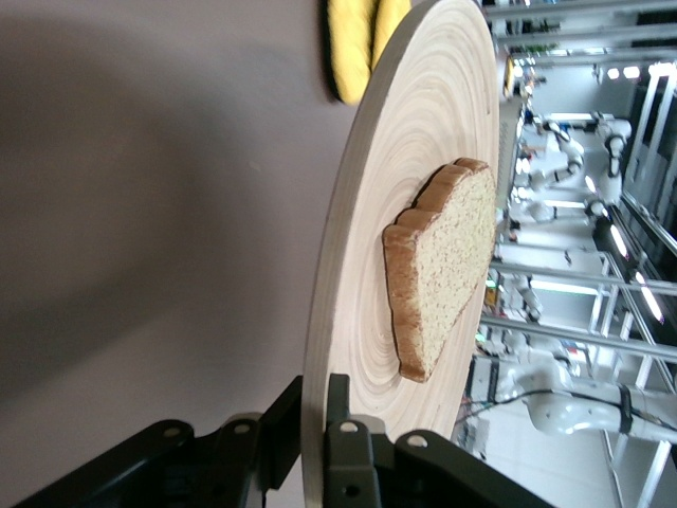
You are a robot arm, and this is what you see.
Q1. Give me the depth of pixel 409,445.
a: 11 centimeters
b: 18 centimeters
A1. a

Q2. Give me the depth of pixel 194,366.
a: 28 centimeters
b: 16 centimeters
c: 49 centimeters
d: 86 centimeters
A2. a

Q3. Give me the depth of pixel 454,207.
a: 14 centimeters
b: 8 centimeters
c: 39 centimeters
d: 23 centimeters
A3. d

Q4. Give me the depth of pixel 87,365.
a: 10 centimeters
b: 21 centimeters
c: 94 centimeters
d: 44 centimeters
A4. b

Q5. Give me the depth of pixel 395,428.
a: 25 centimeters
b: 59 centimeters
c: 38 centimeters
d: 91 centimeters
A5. a

